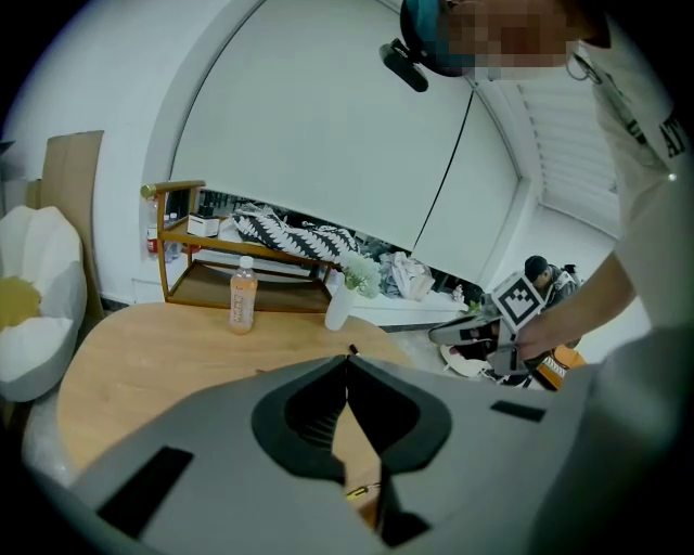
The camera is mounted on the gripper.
Need the farther of the small bottle at (242, 300) and the spot at (360, 369) from the camera.
Answer: the small bottle at (242, 300)
Distance of the spot at (410, 326) relative to the small bottle at (242, 300)?
Answer: 65.2 inches
Quick one: depth of the spot at (322, 371)?
Answer: 3.2 inches
